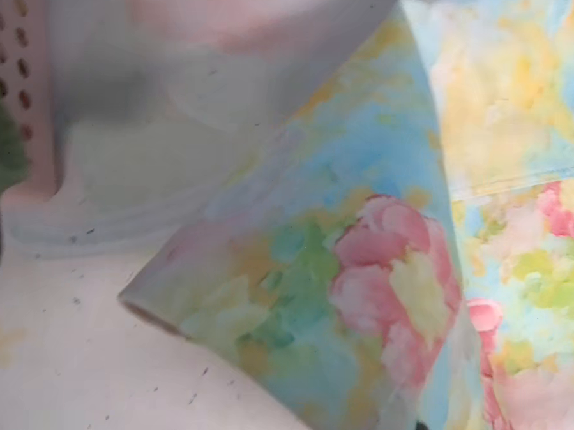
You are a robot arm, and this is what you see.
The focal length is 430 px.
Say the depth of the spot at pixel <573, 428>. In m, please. 0.19 metres, roughly.
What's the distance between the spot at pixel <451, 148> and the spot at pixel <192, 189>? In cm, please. ~14 centimetres
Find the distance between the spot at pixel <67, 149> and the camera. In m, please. It's roughly 0.26 metres from the lens.
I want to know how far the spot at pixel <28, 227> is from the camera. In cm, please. Roughly 26 centimetres.
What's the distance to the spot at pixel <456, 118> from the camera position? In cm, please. Roughly 21 centimetres from the viewpoint.
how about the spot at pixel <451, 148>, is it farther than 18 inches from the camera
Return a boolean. false
